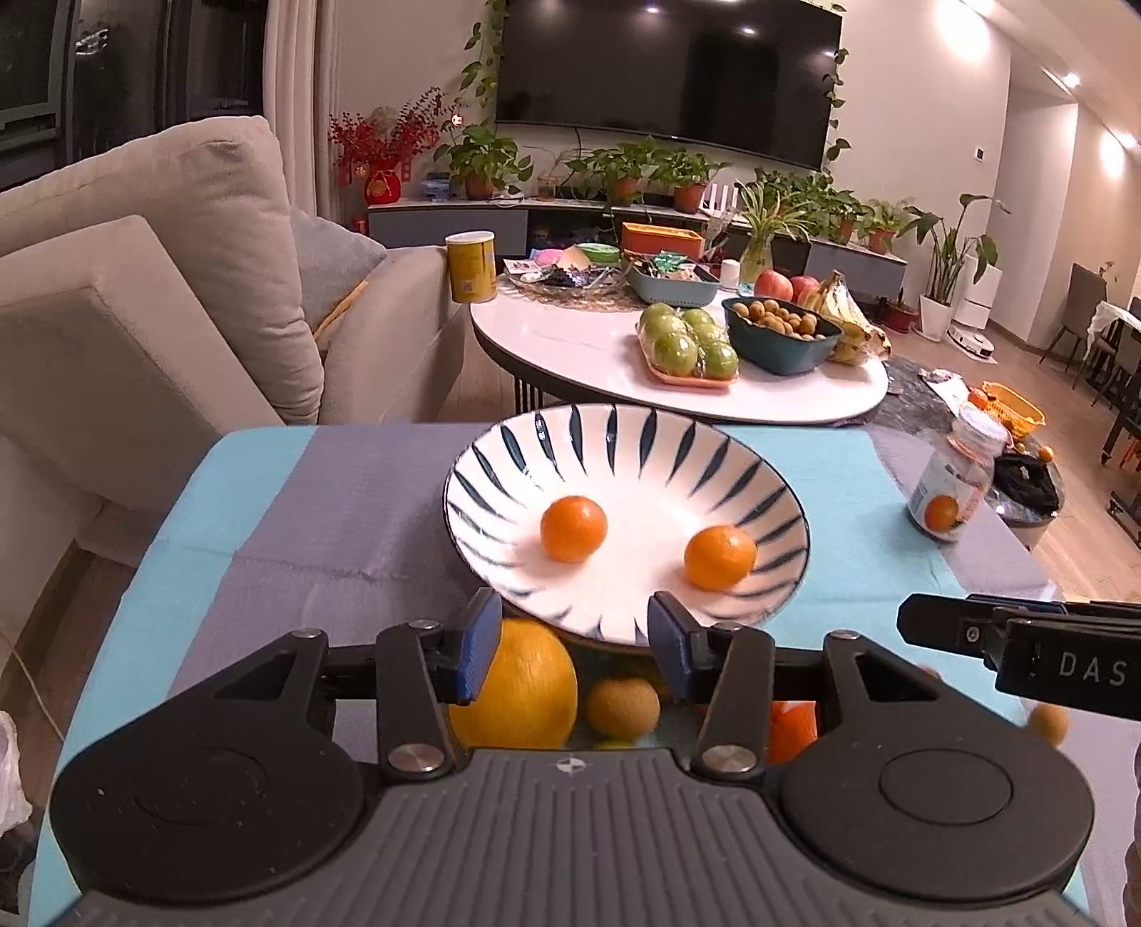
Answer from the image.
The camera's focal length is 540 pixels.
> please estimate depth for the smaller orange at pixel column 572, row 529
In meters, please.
0.245 meters
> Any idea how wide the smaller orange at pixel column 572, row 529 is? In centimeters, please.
3.1 centimeters
